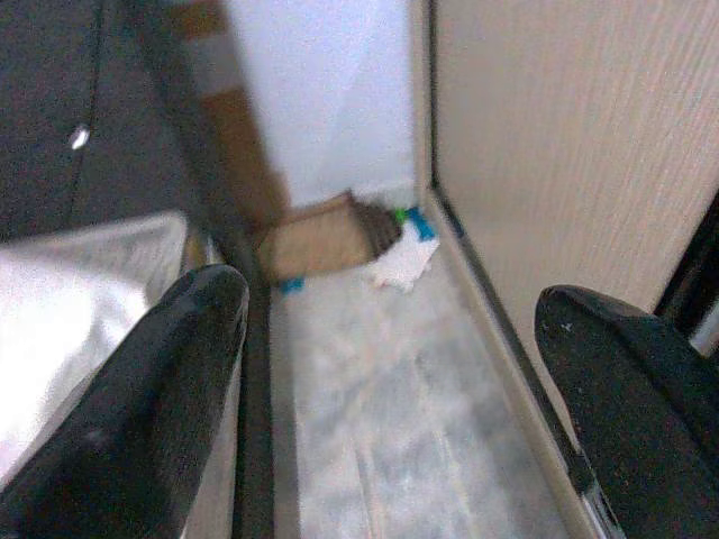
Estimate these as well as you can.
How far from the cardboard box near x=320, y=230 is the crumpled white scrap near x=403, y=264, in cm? 20.9 cm
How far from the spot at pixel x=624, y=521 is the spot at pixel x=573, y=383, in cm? 2.4 cm
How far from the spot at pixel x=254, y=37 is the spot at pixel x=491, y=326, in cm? 73.0 cm
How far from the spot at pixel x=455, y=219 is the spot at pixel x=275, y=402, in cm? 53.7 cm
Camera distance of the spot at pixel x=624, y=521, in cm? 7.4 cm
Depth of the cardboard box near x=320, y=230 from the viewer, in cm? 107.1 cm
